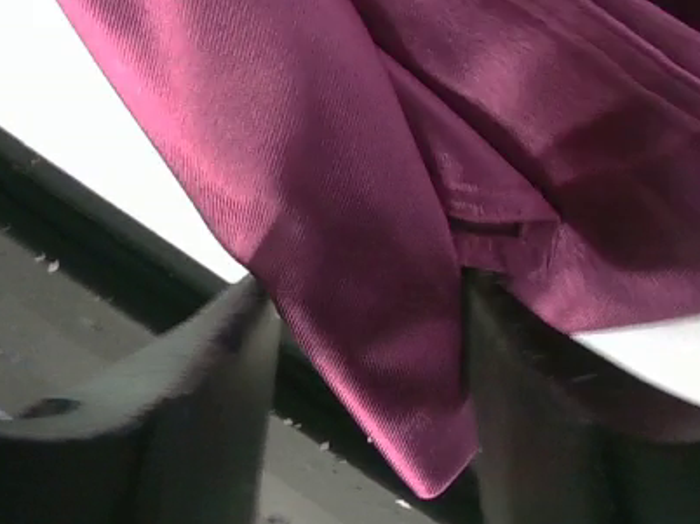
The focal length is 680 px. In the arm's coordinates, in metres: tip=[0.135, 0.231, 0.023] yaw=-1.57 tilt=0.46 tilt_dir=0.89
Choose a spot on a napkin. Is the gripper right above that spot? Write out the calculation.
Napkin: pixel (333, 213)
Spot straight below the gripper: (365, 268)
Offset right in the picture ≈ 0.000 m
Offset up in the picture ≈ 0.025 m
Picture right, in the arm's axes = (cos(yaw), sin(yaw)) = (cos(-1.57), sin(-1.57)) = (0.001, -1.000)
Picture up, in the arm's axes = (-sin(yaw), cos(yaw)) = (1.000, 0.001)
Move = offset right × picture right + offset up × picture up = 0.000 × (0.001, -1.000) + 0.025 × (1.000, 0.001) = (0.025, 0.000) m
New position = tip + move = (0.135, 0.231) + (0.025, 0.000) = (0.160, 0.231) m
Distance to move = √(0.025² + 0.000²) = 0.025 m
Lined up (within 0.02 m)? 0.025 ≥ 0.02, so no
